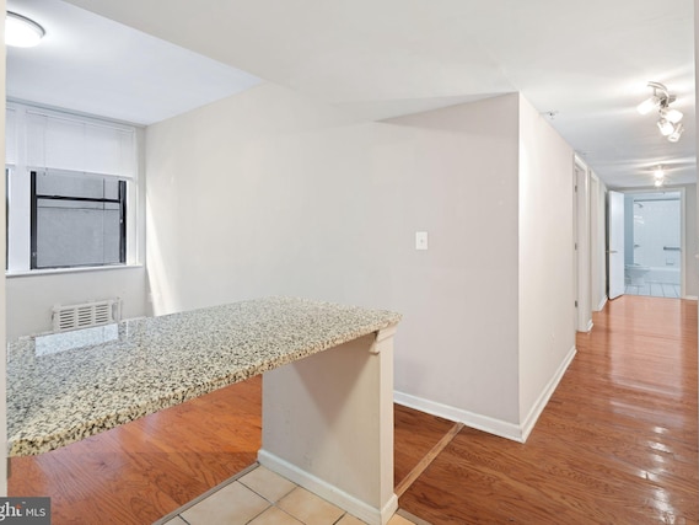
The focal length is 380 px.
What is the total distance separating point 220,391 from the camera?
9.90 ft

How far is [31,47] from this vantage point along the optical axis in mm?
2736

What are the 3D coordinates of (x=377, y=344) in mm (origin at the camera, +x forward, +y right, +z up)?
(1571, 117, -337)

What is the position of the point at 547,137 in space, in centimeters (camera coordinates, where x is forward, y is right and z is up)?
(291, 152, 96)

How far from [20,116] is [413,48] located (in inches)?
160

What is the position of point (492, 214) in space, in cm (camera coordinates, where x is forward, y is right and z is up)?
(238, 89, 30)

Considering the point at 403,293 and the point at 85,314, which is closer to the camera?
the point at 403,293

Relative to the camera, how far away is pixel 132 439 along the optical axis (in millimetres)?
2355

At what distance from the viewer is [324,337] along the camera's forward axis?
1.33 meters

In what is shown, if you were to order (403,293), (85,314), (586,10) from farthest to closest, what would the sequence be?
(85,314) → (403,293) → (586,10)

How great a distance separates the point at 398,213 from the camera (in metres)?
2.78

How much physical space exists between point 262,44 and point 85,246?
3842 mm

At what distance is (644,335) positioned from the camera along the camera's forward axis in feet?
14.7

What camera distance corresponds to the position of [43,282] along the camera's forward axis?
3.99 metres

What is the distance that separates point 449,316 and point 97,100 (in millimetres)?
3883

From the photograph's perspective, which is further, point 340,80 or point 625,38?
point 340,80

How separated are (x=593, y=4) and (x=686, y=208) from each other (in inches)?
289

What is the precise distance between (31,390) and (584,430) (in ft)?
8.97

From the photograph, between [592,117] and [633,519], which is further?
[592,117]

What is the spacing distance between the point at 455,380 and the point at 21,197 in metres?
4.42

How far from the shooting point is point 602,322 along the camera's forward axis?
513 cm

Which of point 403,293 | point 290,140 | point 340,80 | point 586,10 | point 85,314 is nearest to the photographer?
point 586,10

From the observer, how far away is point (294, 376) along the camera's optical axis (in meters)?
1.87
